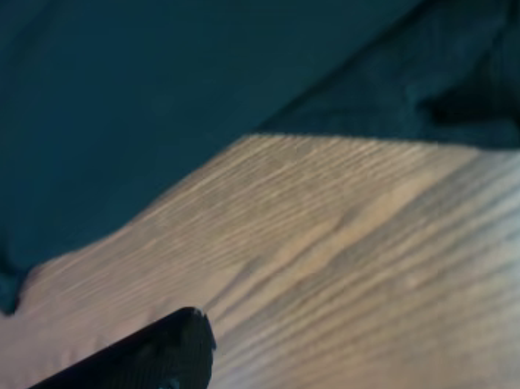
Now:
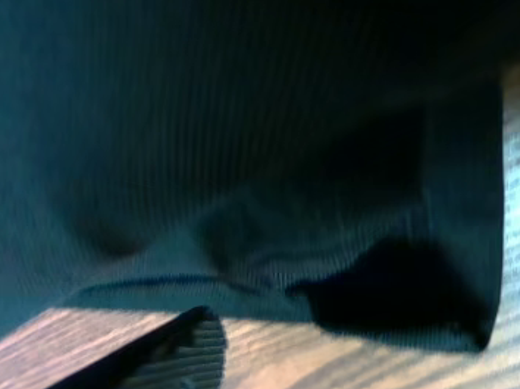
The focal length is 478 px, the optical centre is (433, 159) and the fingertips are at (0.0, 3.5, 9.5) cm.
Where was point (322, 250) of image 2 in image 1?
[445, 63]
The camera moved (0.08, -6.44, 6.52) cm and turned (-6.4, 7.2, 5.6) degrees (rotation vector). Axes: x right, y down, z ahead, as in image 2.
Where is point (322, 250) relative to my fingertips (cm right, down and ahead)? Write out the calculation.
Same point in image 1: (445, 63)
Lens distortion: small
Corrected for the turn = (445, 63) rotated by (6.4, -7.2, -5.6) degrees = (372, 7)
Shift in y = 7 - 250 = -243 px
Pixels from centre = 7 - 159 = -152 px
Depth = (focal length · move down - pixels from centre · move ahead) / shift = (478 · (-6.44) - (-152) · 6.52) / (-243) = (-3078.32 - (-991.04)) / (-243) = -2087.28 / (-243) = 8.6 cm
Right of the camera = (x - centre x) · depth / focal length = (322 - 433) · 8.6 / 478 = -2.0 cm
Down from the camera = (y - centre y) · depth / focal length = (250 - 159) · 8.6 / 478 = 1.6 cm
From the fingertips = (right, down, depth) - fingertips = (-2.0, 1.6, 8.6) - (0.0, 3.5, 9.5) = (-2.0, -1.9, -0.9) cm
Between the fingers? no
